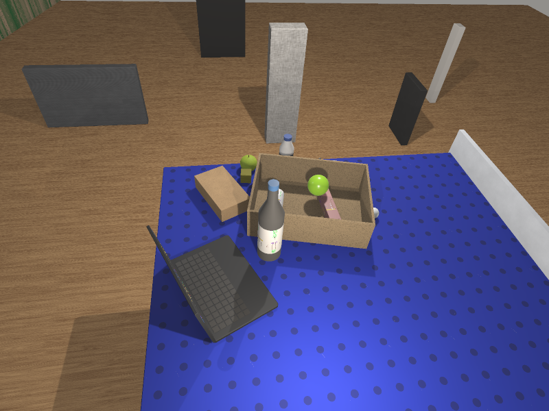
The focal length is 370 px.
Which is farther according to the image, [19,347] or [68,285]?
[68,285]

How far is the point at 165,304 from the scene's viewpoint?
1042mm

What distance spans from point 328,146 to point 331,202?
60.86 inches

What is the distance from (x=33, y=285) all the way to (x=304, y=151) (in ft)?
6.100

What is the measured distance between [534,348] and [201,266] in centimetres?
96.7

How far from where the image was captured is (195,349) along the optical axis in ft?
3.144

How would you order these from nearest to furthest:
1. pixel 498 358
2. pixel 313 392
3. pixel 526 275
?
pixel 313 392 → pixel 498 358 → pixel 526 275

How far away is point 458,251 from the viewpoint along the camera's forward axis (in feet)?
4.054

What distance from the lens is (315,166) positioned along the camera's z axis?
1369 mm

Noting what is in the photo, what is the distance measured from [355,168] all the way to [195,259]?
656mm

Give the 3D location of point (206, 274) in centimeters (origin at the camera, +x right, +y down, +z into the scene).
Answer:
(-20.3, 20.7, 110.4)

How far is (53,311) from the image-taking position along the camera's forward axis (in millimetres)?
1747

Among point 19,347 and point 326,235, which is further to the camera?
point 19,347

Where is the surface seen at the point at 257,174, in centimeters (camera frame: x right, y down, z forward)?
(-5.9, -11.0, 130.1)

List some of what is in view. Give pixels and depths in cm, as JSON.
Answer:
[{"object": "bottle", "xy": [270, 225], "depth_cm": 104.0}, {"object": "box", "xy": [222, 193], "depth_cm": 128.6}, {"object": "cube", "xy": [246, 175], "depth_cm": 138.8}, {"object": "laptop", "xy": [219, 286], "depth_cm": 107.7}]

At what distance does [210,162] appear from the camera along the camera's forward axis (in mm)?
2583

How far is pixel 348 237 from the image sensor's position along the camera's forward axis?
1.189 metres

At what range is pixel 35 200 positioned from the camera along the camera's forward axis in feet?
7.348
